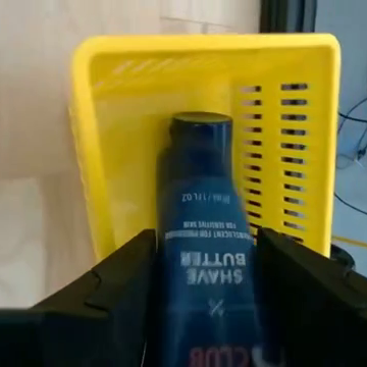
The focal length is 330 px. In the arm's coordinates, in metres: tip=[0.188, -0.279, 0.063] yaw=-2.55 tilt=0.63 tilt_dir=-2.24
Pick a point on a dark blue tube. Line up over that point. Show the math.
Dark blue tube: pixel (198, 219)
Going straight down, the gripper lands at: (121, 205)
Error right in the picture ~ -0.011 m (measured parallel to the ground, though from here the point appears right of the landing spot)
Error up in the picture ~ 0.011 m (measured parallel to the ground, though from here the point appears below the landing spot)
Picture right, in the arm's axes = (cos(yaw), sin(yaw)) = (cos(-2.55), sin(-2.55)) = (-0.830, -0.558)
Picture up, in the arm's axes = (-sin(yaw), cos(yaw)) = (0.558, -0.830)
Move = error right * picture right + error up * picture up = -0.011 * (-0.830, -0.558) + 0.011 * (0.558, -0.830) = (0.015, -0.003) m
Target = tip + move = (0.188, -0.279) + (0.015, -0.003) = (0.203, -0.282) m
Length of the move = sqrt(0.015**2 + (-0.003)**2) = 0.015 m
Lined up before moving (within 0.02 m)? 0.015 < 0.02, so yes
